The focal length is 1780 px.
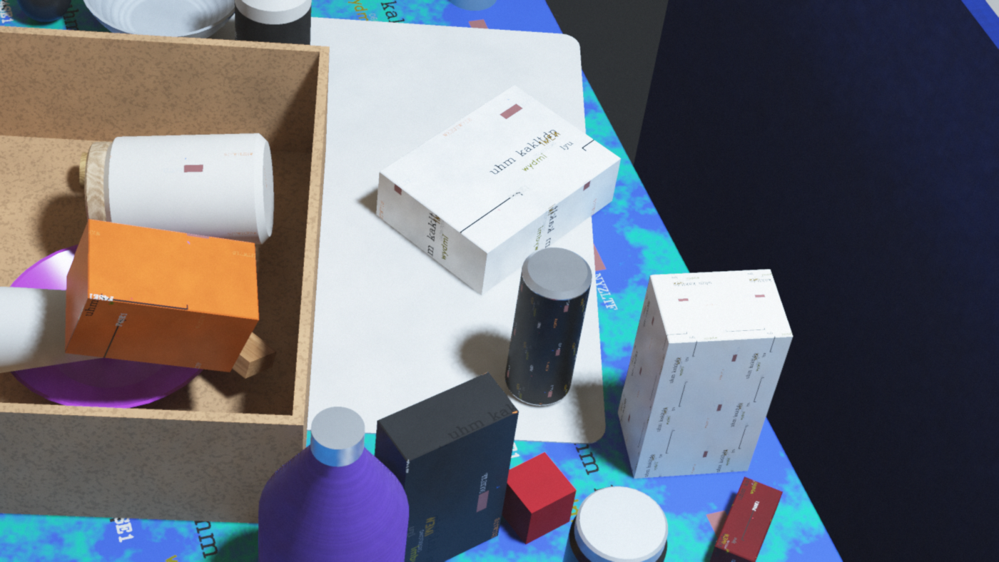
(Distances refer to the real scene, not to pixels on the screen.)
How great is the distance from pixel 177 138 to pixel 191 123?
13.9cm

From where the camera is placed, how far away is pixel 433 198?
1.48 meters

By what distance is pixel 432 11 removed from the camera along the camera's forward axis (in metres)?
1.73

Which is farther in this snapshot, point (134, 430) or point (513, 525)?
point (513, 525)

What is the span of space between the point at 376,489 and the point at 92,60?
624 mm

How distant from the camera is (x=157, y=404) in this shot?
137.0 centimetres

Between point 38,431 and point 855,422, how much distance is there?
2.743ft

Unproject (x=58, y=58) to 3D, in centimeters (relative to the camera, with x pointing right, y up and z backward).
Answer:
(-36.8, 18.6, -148.6)

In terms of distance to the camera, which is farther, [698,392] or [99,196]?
[99,196]

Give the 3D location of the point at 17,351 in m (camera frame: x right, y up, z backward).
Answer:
(-0.353, -0.052, -1.306)

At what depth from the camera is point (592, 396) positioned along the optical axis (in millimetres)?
1420

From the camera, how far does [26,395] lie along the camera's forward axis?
1363 millimetres

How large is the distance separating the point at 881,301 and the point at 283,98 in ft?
1.89

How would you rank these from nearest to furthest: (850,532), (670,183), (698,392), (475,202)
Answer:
1. (698,392)
2. (475,202)
3. (850,532)
4. (670,183)

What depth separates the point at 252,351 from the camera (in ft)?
4.45

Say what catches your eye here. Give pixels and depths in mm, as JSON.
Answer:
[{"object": "box", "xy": [160, 297], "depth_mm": 1239}]

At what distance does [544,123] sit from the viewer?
1.55m

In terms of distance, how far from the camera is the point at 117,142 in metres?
1.40
